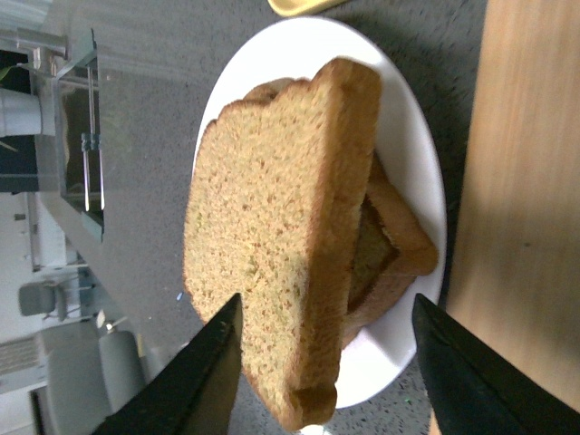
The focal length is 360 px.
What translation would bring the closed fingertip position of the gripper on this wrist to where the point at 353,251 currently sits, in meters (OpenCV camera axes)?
(0.011, -0.014, 0.009)

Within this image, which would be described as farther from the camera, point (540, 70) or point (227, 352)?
point (540, 70)

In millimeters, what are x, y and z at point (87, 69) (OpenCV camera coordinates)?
(-401, -302, 707)

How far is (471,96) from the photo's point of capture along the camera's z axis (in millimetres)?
130

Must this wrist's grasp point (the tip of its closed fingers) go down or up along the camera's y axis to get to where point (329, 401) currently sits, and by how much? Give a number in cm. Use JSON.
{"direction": "down", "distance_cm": 3.3}

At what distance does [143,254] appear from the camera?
1.616 feet

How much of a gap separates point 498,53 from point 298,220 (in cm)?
8.3

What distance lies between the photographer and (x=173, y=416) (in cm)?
6.3

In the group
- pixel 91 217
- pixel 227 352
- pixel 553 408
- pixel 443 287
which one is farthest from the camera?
pixel 91 217

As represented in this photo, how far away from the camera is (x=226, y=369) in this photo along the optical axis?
0.084 meters

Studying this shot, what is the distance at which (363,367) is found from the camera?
0.155 metres

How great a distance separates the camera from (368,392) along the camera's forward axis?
151 mm

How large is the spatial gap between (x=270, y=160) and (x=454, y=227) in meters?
0.075

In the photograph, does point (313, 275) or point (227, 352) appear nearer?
point (227, 352)

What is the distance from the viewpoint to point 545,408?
0.205 ft

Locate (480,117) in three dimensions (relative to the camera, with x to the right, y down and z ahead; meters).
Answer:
(0.064, -0.035, 0.120)

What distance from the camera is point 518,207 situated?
0.113m

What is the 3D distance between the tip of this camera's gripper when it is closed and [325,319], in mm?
11

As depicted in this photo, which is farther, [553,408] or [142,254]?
[142,254]

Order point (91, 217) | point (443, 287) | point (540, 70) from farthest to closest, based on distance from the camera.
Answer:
point (91, 217)
point (443, 287)
point (540, 70)

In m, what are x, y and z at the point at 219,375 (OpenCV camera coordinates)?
(-0.016, 0.035, 0.081)

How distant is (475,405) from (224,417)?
0.056 meters

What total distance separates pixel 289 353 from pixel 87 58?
79.3 centimetres

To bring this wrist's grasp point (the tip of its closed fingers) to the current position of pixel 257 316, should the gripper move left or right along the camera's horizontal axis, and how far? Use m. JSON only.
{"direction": "left", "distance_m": 0.020}

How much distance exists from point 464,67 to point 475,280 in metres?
0.077

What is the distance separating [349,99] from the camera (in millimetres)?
101

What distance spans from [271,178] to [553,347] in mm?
104
